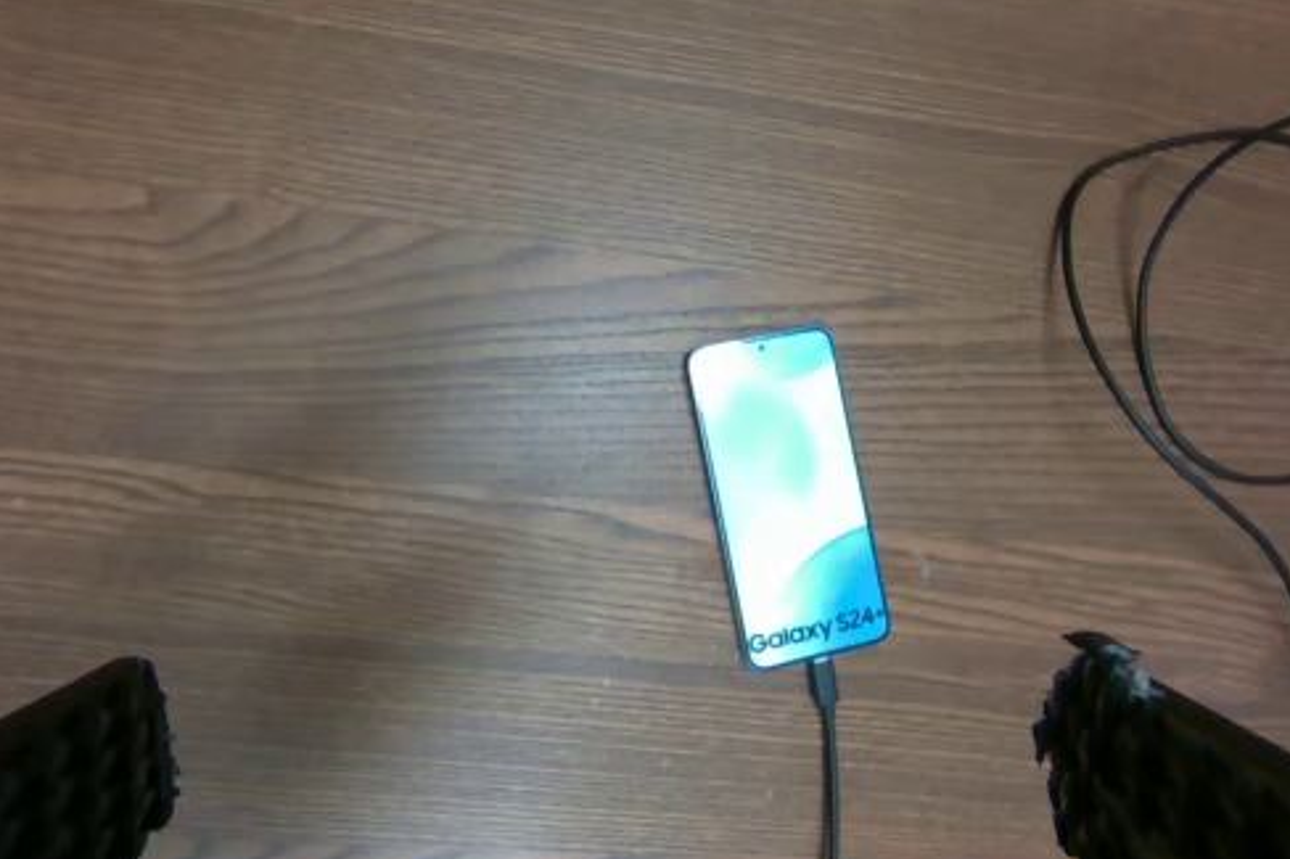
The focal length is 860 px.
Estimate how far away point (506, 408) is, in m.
0.405
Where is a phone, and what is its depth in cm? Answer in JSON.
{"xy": [807, 590], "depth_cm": 41.5}
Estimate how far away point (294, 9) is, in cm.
40.1
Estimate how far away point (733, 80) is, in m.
0.434
